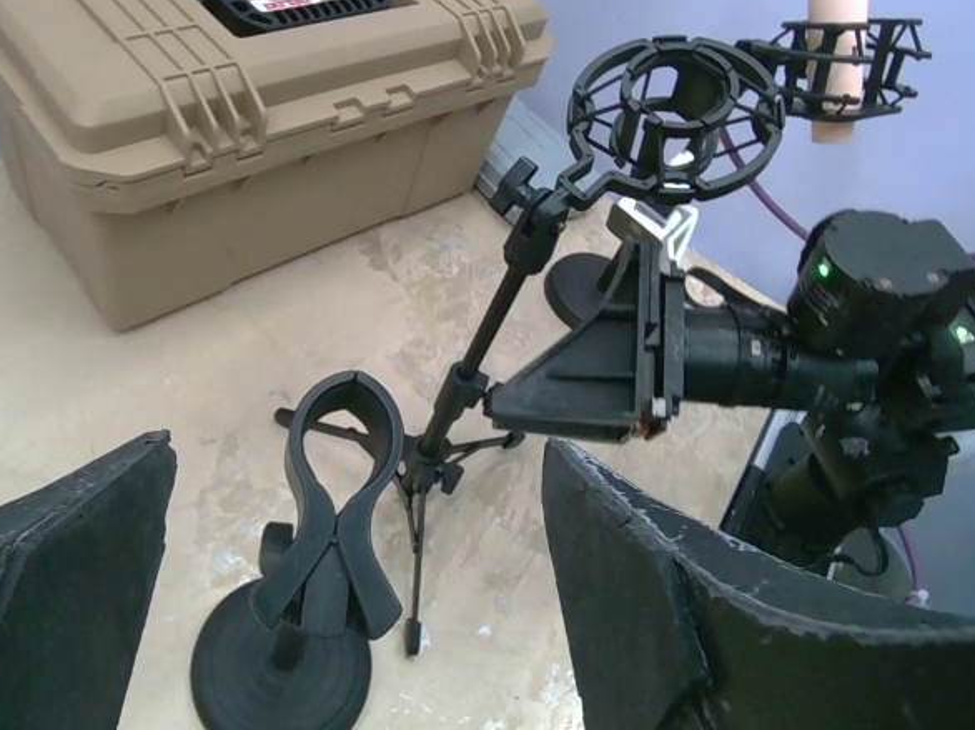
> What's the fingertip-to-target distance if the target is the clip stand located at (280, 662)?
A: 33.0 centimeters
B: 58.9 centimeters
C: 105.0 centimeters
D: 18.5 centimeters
A
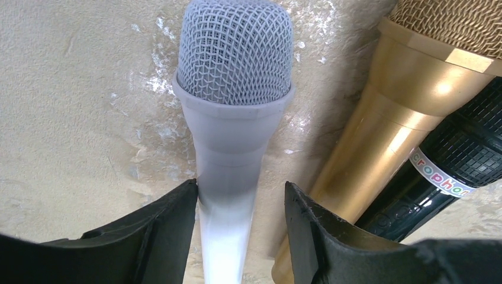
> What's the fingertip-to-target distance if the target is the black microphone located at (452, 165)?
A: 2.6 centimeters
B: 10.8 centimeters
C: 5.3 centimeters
B
